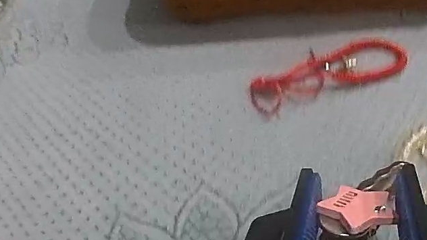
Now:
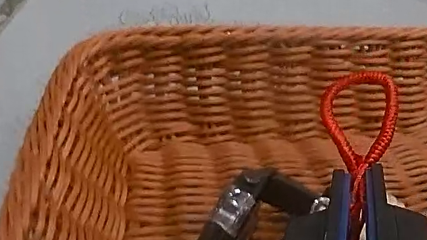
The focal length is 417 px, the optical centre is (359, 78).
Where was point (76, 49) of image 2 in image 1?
out of view
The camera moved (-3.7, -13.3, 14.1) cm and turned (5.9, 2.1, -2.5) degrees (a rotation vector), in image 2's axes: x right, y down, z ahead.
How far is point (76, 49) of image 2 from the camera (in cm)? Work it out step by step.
In image 1: out of view, so can't triangulate
Estimated depth ≈ 16.8 cm
